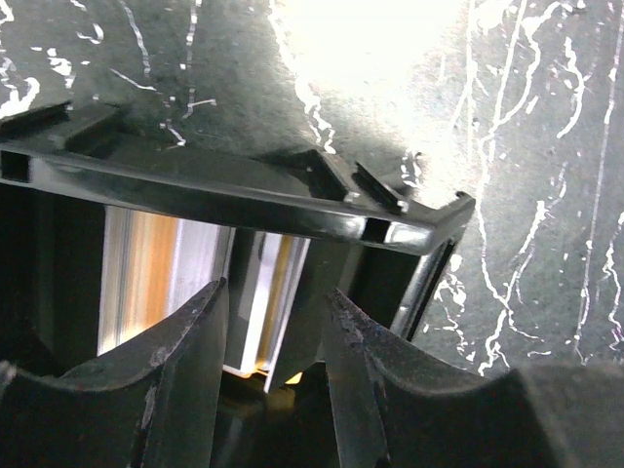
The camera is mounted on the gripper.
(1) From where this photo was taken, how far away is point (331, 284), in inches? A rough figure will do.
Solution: roughly 7 inches
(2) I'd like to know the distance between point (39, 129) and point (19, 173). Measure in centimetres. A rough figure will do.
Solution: roughly 2 centimetres
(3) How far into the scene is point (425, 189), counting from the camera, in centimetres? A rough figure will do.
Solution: roughly 20 centimetres
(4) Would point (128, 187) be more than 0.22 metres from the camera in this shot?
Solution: nope
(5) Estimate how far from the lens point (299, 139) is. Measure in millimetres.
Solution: roughly 178 millimetres
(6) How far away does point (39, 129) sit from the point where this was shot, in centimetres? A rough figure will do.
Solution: roughly 11 centimetres
